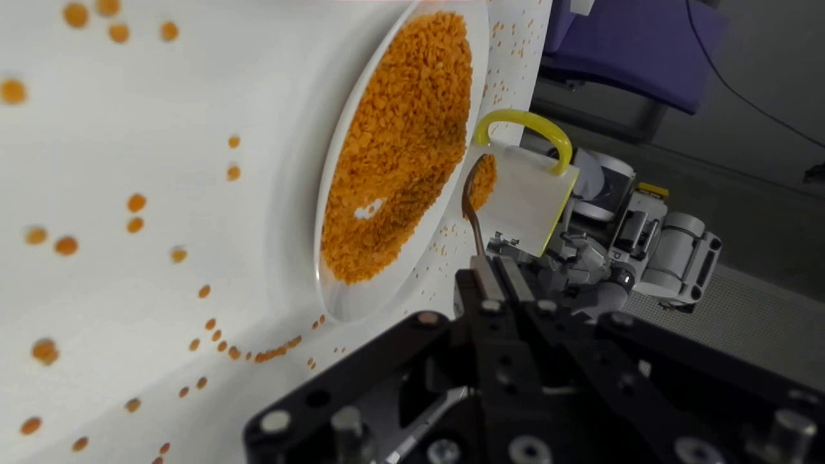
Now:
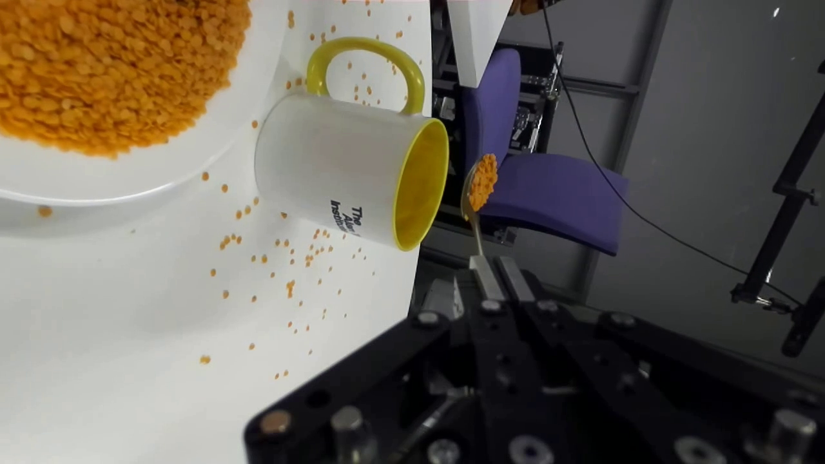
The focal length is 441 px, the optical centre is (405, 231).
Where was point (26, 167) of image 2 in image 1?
[378, 287]
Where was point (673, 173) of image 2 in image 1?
out of view
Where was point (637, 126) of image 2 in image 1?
out of view
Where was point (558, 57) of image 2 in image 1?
out of view
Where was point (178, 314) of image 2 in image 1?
[401, 297]
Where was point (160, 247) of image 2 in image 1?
[399, 272]
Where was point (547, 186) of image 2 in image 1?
[631, 34]
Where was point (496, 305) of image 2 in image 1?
on the gripper
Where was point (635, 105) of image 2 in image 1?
out of view
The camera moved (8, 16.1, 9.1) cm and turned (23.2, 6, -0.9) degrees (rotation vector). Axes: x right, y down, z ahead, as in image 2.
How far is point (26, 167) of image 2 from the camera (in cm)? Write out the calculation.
Match in image 1: (378, 287)
Lens distortion: small
Corrected for the turn = (378, 287) rotated by (-23.2, -6, 0.9) degrees = (320, 492)
Shift in y = 492 − 167 = 325 px
Pixels from centre = 492 − 231 = 261 px
Depth = (focal length × move down − pixels from centre × move ahead) ÷ shift = (441 × 16.1 − 261 × 9.1) ÷ 325 = (7100.1 − 2375.1) ÷ 325 = 4725 ÷ 325 = 14.5 cm
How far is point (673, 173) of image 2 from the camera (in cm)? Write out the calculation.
Match in image 1: out of view, so can't triangulate
Depth by eye ≈ 257.2 cm
